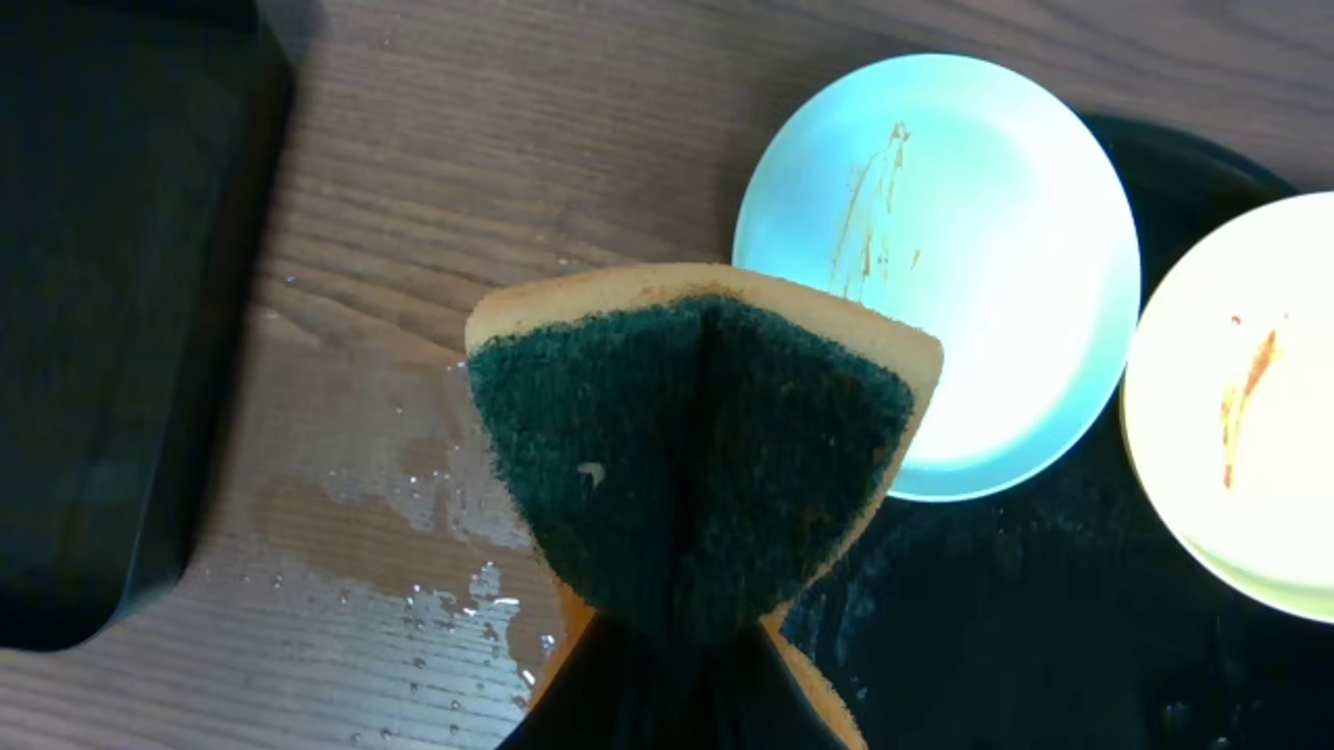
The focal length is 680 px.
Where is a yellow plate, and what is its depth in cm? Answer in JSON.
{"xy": [1251, 419], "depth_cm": 30.7}
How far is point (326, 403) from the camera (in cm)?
29.4
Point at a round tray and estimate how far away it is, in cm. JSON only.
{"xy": [1001, 628], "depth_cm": 29.9}
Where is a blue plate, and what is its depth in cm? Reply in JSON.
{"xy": [959, 251], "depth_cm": 30.3}
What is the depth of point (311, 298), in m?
0.298
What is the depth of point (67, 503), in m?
0.281
